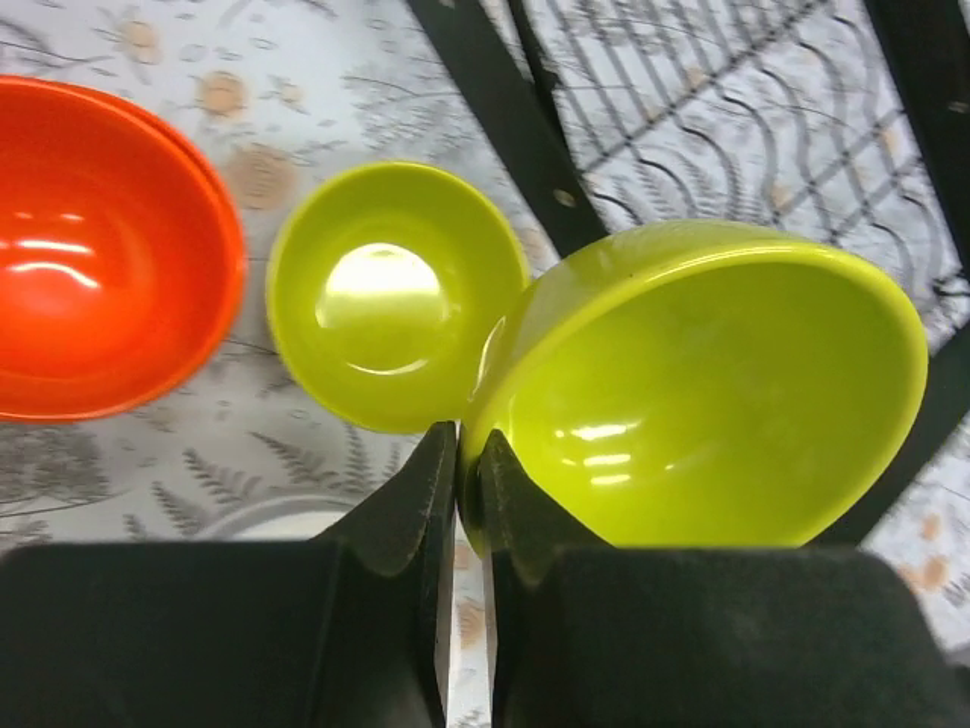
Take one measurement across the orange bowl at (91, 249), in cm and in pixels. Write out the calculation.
Actual size ~ 10.6 cm
Opposite edges: (123, 100), (123, 410)
Apparent size = 410 - 100 = 310 px
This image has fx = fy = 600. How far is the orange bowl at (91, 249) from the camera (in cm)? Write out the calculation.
Distance = focal length * actual size / apparent size = 600 * 10.6 / 310 = 20.5 cm
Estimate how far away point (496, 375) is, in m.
0.120
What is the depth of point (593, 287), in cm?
11.4
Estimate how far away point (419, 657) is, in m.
0.076
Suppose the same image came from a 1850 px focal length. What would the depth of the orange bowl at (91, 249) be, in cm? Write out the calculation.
Distance = focal length * actual size / apparent size = 1850 * 10.6 / 310 = 63.3 cm
